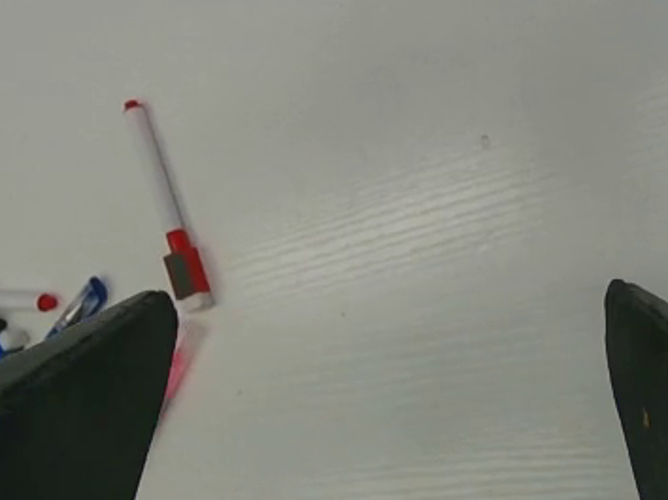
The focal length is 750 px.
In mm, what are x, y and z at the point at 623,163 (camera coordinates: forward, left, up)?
(283, -115, 34)

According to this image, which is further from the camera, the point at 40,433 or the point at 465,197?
the point at 465,197

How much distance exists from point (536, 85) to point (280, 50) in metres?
0.124

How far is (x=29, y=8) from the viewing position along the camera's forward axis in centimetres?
42.0

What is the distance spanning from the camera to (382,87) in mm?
328

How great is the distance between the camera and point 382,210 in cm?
33.1

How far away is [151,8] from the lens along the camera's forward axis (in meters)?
0.383

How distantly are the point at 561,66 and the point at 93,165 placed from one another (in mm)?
247

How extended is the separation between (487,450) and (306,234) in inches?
4.91

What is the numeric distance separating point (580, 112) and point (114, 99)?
23.9 cm

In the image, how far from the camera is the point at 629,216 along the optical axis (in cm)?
28.3

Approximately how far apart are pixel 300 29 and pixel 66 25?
0.471 feet

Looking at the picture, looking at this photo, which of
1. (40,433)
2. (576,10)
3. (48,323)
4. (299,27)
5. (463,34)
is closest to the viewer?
(40,433)

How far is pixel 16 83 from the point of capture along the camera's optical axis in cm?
42.7

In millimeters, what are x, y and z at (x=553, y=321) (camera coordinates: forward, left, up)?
(299, -90, -29)

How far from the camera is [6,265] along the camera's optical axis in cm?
43.4

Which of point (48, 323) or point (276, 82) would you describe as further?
point (48, 323)

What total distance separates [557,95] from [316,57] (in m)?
0.113

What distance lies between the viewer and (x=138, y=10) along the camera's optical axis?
38.7 centimetres

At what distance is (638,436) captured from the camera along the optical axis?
0.408 feet

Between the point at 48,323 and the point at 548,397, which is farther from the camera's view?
the point at 48,323

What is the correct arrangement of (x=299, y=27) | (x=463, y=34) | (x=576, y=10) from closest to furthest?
(x=576, y=10) < (x=463, y=34) < (x=299, y=27)

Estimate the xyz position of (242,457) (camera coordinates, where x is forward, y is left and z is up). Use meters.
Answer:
(0.370, 0.043, -0.099)
